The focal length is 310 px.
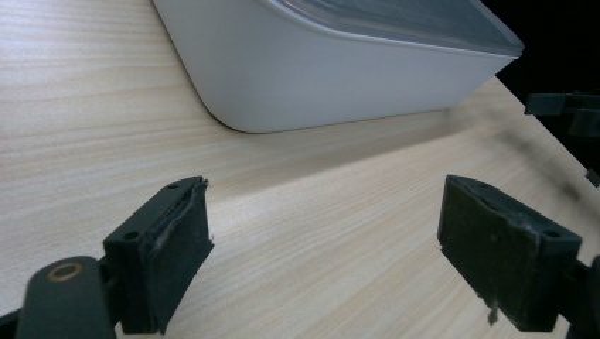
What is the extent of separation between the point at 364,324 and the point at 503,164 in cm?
28.8

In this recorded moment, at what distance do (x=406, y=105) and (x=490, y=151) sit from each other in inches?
6.14

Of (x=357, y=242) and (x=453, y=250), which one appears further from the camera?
(x=357, y=242)

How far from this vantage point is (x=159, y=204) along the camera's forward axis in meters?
0.076

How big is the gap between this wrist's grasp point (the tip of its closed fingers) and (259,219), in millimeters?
51

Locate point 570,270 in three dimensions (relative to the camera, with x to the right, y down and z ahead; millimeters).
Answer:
(56, 21, 64)

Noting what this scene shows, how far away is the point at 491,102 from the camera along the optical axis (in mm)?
455

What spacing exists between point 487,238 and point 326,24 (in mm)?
96

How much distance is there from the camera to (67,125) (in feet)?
0.437

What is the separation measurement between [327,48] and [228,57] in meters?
0.046

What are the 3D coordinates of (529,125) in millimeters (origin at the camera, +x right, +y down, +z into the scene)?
(360, -71, 478)

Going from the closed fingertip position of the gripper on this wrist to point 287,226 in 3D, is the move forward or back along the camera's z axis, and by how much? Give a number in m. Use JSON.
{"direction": "forward", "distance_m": 0.044}

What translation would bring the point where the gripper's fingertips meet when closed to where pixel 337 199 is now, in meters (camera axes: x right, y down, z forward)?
(0.013, 0.011, 0.072)

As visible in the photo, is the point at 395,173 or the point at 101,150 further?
the point at 395,173

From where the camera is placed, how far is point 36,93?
135 millimetres

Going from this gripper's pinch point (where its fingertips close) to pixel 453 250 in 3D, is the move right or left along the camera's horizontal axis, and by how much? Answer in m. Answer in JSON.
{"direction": "right", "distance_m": 0.037}

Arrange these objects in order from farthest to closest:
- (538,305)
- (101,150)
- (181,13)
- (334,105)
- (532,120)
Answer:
(532,120), (334,105), (181,13), (101,150), (538,305)

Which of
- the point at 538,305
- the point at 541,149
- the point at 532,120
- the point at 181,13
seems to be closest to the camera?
the point at 538,305

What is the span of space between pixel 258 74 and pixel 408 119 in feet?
0.642

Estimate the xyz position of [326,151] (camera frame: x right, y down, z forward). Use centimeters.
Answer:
(1.7, -1.2, 20.6)

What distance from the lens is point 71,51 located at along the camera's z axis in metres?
0.156

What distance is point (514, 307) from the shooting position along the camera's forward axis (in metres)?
0.070

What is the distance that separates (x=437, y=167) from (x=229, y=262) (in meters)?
0.206

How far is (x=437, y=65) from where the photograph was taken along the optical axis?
0.694 feet

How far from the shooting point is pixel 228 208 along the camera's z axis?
147 mm

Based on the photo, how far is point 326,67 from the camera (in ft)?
0.494

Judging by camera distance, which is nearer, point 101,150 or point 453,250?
point 453,250
